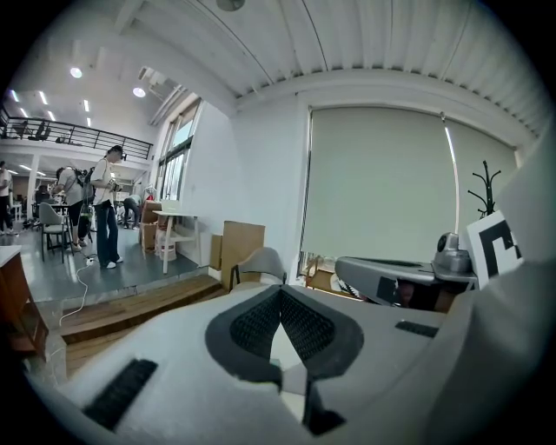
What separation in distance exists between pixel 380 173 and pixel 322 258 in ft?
3.588

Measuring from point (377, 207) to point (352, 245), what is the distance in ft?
1.502

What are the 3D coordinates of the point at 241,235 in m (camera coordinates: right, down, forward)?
(-0.442, 0.149, 1.535)

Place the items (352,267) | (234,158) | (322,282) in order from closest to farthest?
(352,267) < (322,282) < (234,158)

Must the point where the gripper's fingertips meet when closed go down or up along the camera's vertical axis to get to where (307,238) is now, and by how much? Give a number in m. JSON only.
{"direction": "down", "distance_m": 0.122}

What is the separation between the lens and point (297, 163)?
1.243 meters

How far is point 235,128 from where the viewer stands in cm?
163.3

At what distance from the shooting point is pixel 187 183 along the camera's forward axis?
2204mm

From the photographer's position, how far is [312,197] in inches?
54.53

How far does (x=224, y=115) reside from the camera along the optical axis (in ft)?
5.794

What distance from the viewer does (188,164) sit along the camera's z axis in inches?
86.88

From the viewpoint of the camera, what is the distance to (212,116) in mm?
1928

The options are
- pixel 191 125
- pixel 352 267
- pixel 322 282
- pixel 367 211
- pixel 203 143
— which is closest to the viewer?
pixel 352 267

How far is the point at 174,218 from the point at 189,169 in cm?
99.0

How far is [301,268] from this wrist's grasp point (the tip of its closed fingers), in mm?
1506

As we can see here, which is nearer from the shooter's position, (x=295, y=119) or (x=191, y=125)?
(x=295, y=119)

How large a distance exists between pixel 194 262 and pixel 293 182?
181.3cm

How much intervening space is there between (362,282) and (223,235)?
5.725 ft

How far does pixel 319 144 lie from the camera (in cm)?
132.8

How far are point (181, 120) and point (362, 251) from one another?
6.391 metres

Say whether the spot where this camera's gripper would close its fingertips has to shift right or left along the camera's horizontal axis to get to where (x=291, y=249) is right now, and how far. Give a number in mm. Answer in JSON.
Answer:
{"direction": "right", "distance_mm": 125}

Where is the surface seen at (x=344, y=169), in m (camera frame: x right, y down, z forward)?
(0.694, -0.552, 1.230)

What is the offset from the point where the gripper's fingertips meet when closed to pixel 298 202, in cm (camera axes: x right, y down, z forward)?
(19.1, -25.5, 114.8)

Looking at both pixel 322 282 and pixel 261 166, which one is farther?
pixel 261 166

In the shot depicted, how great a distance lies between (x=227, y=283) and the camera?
5.200 feet

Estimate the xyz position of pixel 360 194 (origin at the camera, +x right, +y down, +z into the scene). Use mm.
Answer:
(822, -286, 1173)
